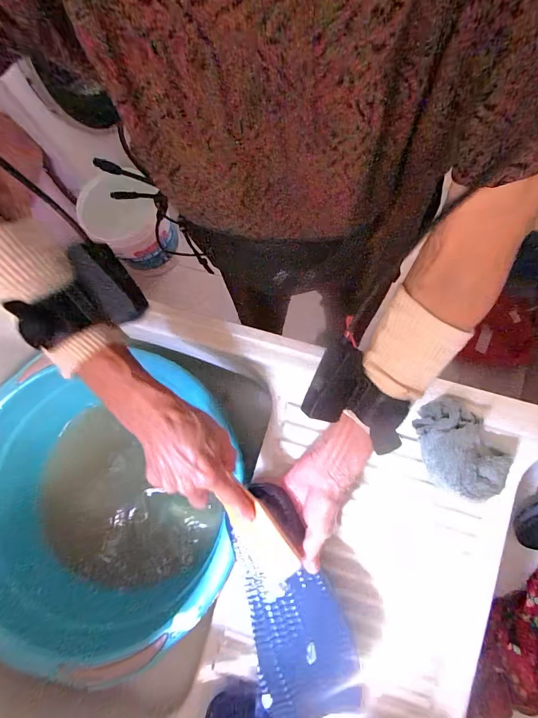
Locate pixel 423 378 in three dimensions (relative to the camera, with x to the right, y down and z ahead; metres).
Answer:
(0.129, 0.016, 0.274)

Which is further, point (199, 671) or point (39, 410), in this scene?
point (39, 410)

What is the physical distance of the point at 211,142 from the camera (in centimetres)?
23.2

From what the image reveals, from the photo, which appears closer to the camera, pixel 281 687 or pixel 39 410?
pixel 281 687

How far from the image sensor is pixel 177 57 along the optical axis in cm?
18.8

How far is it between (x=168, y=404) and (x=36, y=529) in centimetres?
38.1

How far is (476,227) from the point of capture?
0.21m

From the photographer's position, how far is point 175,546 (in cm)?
54.3

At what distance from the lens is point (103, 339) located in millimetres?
304

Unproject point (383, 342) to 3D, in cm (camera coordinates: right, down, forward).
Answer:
(10.1, -1.3, 29.2)

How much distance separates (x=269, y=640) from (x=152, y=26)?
498mm

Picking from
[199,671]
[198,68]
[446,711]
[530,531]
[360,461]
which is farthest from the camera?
[530,531]

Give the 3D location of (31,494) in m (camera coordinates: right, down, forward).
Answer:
(-0.339, 0.200, 0.543)

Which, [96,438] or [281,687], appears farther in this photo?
[96,438]

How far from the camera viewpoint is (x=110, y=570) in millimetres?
526

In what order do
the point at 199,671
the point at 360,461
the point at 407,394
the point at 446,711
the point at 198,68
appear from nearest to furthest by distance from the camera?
the point at 198,68, the point at 407,394, the point at 360,461, the point at 446,711, the point at 199,671

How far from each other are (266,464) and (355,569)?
16.2cm

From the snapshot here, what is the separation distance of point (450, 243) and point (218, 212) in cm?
17.8

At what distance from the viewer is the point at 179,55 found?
18.7cm

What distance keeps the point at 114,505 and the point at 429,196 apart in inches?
23.53

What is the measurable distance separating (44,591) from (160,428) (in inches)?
14.73

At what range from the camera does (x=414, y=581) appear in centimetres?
41.7

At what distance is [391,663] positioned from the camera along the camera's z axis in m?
0.41
